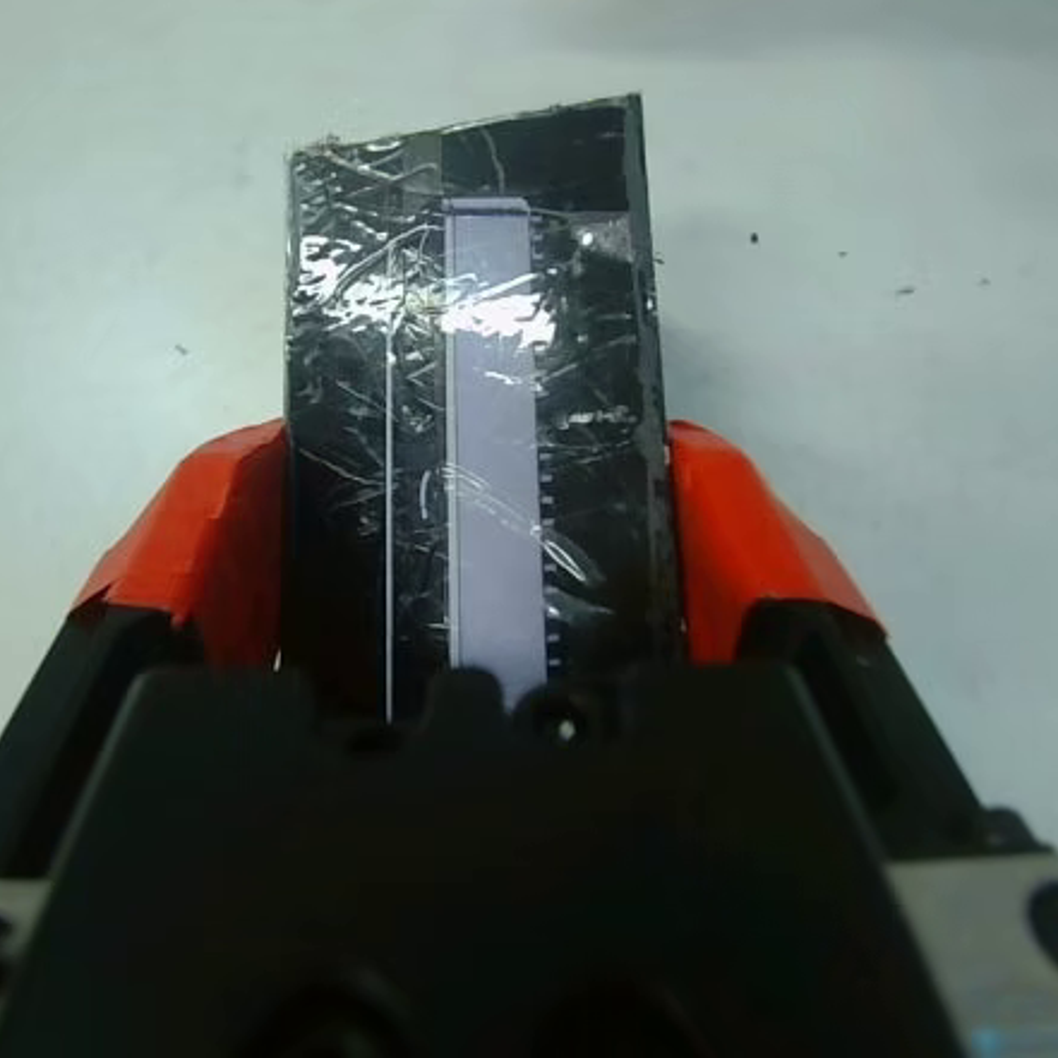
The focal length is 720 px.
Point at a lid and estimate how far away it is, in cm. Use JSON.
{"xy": [464, 363], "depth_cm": 11.2}
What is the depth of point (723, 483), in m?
0.10
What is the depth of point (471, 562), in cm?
10.6
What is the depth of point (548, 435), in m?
0.11
